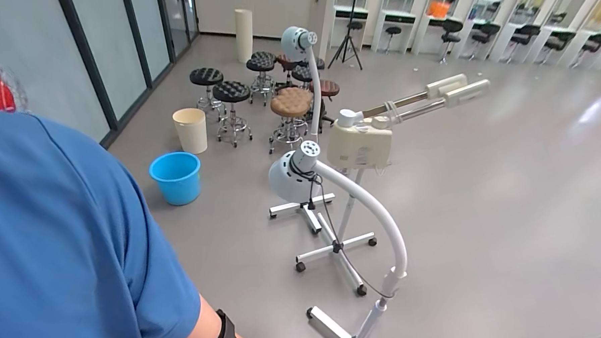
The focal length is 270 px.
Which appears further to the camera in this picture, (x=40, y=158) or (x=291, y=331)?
(x=291, y=331)

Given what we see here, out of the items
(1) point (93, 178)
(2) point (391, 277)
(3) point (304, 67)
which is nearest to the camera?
(1) point (93, 178)

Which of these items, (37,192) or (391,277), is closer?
(37,192)

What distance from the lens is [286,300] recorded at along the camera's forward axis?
1516mm

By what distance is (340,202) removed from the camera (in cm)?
196.7

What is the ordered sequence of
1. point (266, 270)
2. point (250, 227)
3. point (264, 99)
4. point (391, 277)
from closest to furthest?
point (391, 277), point (266, 270), point (250, 227), point (264, 99)

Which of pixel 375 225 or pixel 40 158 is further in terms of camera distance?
pixel 375 225

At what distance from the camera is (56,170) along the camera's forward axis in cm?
17.5

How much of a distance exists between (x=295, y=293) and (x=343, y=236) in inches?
18.73

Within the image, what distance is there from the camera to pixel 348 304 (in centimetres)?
150.1

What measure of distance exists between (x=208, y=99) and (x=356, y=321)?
2.200m

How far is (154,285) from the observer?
0.239 meters

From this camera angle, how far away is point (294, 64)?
2.426 metres

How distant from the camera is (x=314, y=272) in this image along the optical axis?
1.613 meters

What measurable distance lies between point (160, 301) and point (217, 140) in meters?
2.402

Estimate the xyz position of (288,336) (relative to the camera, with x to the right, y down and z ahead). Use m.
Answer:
(-0.061, 0.874, 1.395)

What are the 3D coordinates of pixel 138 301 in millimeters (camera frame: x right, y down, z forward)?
(-137, 112, 225)

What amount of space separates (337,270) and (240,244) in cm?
65.3

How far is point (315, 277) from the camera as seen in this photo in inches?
62.91

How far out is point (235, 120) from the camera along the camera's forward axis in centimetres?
244.7

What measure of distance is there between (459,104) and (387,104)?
0.919 ft

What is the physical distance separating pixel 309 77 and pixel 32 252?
2481mm

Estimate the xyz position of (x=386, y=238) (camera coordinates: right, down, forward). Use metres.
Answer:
(0.575, 0.467, 1.789)
